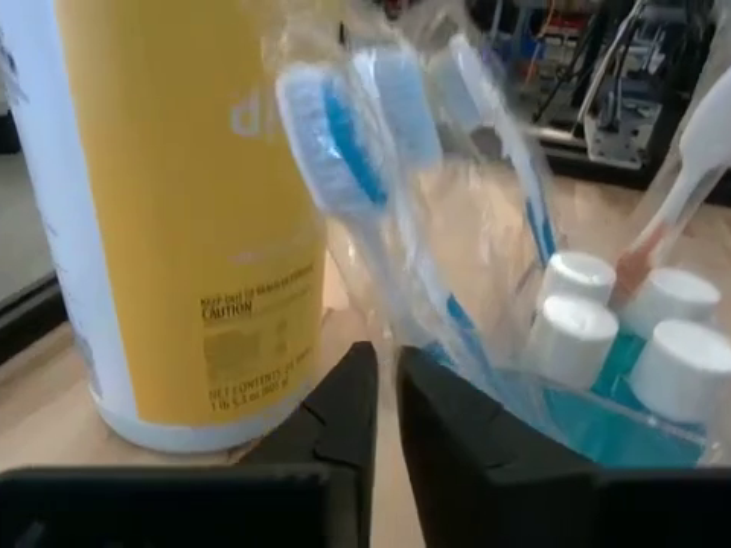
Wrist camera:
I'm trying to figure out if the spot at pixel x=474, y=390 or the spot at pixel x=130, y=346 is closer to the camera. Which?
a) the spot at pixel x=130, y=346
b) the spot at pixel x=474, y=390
b
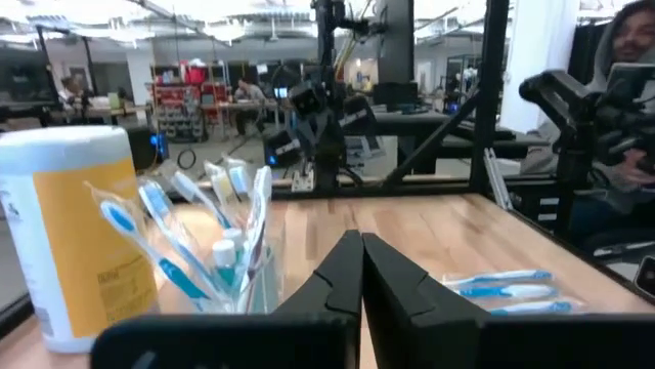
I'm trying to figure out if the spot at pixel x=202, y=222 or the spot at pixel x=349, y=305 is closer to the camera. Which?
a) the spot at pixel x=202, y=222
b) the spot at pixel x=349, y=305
b
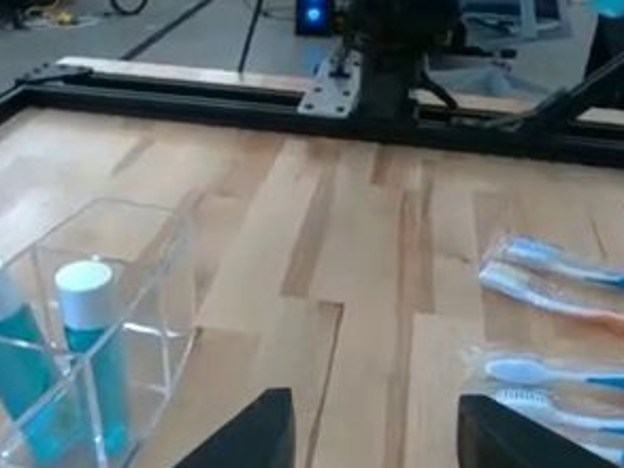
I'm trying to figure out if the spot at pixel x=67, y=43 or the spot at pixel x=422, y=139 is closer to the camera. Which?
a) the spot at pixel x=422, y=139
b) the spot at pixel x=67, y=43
a
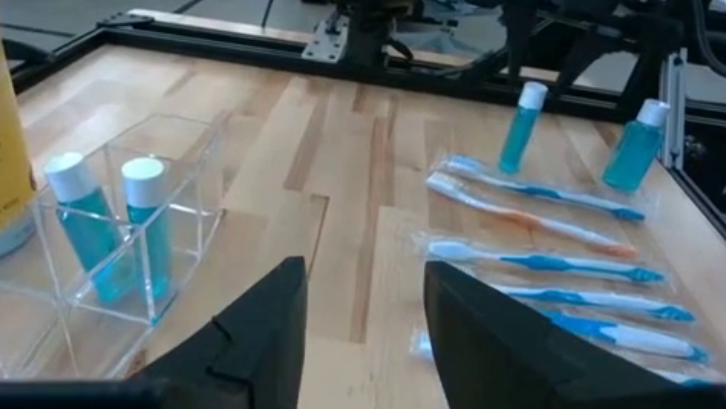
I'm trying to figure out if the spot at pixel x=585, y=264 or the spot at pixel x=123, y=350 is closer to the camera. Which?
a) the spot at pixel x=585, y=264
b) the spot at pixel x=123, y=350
b
